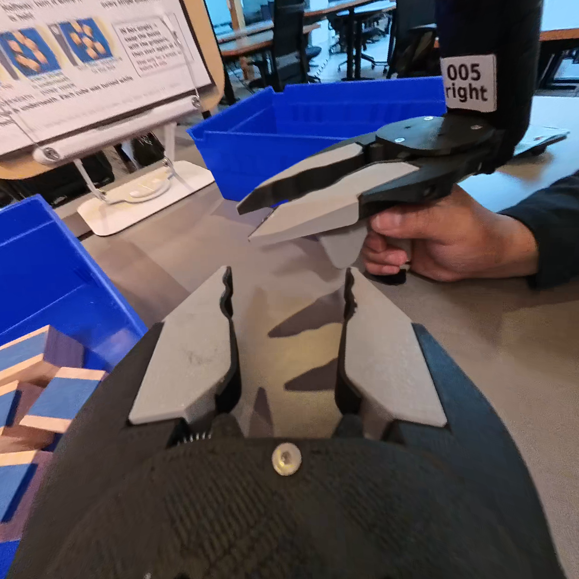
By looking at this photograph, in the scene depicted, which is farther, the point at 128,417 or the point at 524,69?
the point at 524,69

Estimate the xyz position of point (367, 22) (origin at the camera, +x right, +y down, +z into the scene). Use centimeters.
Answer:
(129.3, -444.2, 404.5)

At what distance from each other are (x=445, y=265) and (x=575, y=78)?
4070 mm

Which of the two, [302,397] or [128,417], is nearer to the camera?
[128,417]

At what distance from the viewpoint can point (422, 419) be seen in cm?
6.1

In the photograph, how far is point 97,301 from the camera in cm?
27.9

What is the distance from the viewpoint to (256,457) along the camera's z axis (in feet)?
0.164

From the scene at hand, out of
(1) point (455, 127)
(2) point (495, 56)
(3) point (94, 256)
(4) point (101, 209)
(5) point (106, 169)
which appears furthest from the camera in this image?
(5) point (106, 169)

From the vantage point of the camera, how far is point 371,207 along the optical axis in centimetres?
13.5

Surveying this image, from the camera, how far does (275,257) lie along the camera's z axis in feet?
0.950

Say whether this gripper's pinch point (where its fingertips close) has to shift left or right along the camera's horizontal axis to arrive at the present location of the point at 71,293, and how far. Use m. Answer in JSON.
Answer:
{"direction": "left", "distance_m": 0.263}

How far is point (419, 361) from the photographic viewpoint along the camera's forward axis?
0.076 metres

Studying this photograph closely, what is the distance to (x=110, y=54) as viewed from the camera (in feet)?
0.925

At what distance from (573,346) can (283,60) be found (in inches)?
128.38

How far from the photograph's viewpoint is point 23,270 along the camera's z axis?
10.13 inches

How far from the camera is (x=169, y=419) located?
6.1cm

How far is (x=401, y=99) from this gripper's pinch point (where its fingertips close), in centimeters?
36.1

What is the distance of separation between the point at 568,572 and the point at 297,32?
3466 mm

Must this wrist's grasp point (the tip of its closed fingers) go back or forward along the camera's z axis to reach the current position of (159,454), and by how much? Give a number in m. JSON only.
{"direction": "back", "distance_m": 0.103}

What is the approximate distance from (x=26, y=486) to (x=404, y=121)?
13.15 inches

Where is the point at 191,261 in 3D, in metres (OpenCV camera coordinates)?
(-0.123, -0.035, 0.306)

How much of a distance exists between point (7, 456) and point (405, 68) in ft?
8.460

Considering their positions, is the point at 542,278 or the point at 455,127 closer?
the point at 455,127

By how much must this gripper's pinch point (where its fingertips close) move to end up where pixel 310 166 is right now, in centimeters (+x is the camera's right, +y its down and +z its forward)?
(1.5, -7.3, 1.9)

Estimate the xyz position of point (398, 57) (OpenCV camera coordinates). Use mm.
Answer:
(814, -1727, 1808)

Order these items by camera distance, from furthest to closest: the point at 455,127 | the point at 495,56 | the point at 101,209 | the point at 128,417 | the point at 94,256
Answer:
1. the point at 101,209
2. the point at 94,256
3. the point at 455,127
4. the point at 495,56
5. the point at 128,417

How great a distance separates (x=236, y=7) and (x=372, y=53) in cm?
246.4
